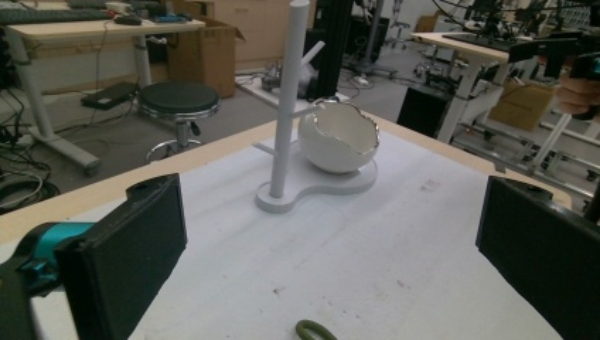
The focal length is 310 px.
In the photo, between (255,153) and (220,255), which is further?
(255,153)

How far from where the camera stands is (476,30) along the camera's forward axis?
192.7cm

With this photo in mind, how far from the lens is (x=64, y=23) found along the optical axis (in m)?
1.291

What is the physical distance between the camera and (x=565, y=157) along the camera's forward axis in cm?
211.3

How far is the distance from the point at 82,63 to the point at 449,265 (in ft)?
7.763

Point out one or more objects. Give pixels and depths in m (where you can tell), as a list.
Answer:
- white eggshell-shaped bowl [338,136]
- white peg stand [286,106]: 0.367 m

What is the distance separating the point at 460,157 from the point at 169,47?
7.950ft

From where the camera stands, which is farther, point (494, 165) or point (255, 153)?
point (494, 165)

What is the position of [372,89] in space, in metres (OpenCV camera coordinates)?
(0.752, -0.829, 3.180)

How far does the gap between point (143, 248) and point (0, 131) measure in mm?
2141

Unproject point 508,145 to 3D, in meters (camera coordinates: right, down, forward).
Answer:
(1.593, -0.190, 2.331)

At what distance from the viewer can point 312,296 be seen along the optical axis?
32.9cm

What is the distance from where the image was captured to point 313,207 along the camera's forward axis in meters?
0.454

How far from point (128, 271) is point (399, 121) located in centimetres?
243.2

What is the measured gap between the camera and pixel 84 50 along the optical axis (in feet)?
6.310

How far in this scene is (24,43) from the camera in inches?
53.58

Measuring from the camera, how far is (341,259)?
377mm

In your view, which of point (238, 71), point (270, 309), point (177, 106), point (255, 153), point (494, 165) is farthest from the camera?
point (238, 71)
